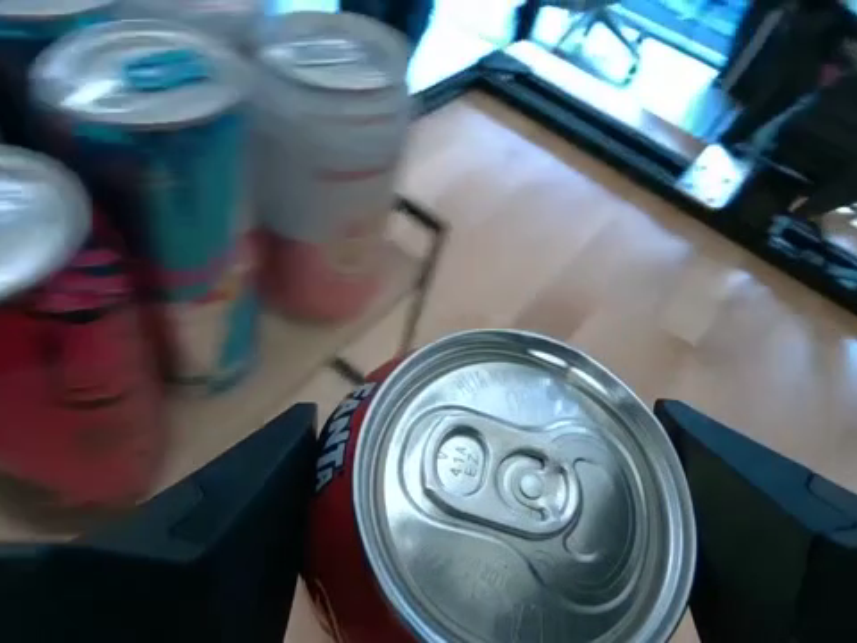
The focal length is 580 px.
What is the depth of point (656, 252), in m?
0.608
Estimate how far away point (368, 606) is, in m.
0.077
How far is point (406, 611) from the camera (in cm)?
7.3
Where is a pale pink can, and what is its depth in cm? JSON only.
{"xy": [332, 99], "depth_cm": 19.2}
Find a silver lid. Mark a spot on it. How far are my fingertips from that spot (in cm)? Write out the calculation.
Where the fingertips would meet: pixel (465, 429), depth ≈ 11.0 cm
Silver lid: pixel (524, 506), depth ≈ 8.3 cm
Forward = object depth - fingertip depth = 8.3 - 11.0 = -2.7 cm
Right of the fingertips ≈ 0.6 cm
Down from the fingertips ≈ 0.7 cm
Total distance = sqrt(forward^2 + right^2 + down^2) = sqrt((-2.7)^2 + 0.6^2 + 0.7^2) = 2.9 cm
